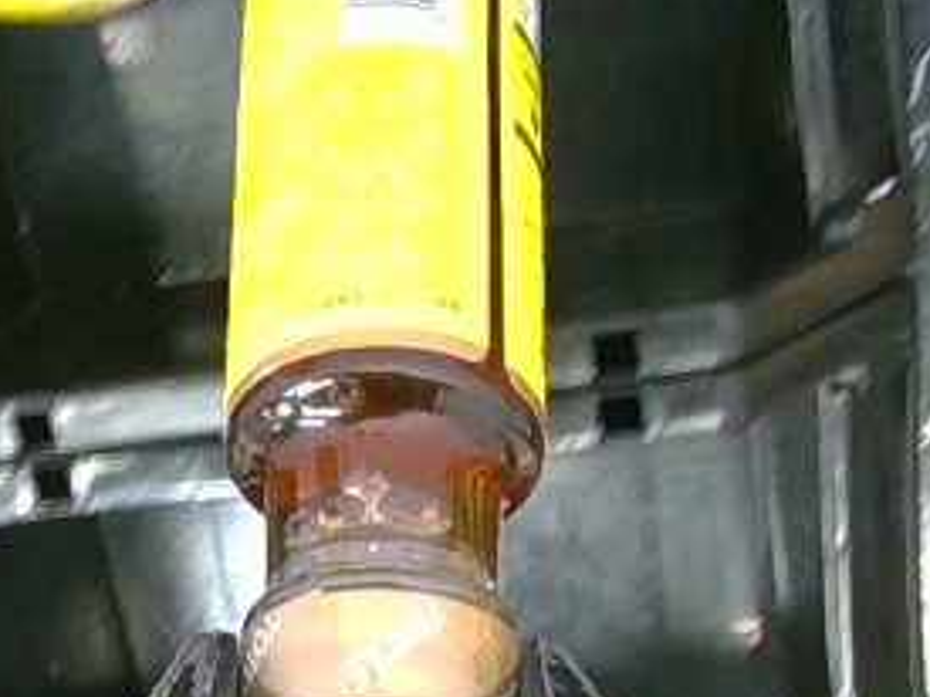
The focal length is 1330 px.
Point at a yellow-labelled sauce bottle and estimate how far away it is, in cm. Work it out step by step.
Location: (387, 394)
Edge pixels: (228, 367), (542, 367)
Size in the image = 542 - 228 = 314 px
True size ≈ 3.7 cm
Distance from the camera = focal length × true size / size in the image = 1330 × 3.7 / 314 = 15.7 cm
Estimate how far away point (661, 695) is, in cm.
30.2
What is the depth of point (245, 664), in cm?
12.8
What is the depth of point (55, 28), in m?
0.26
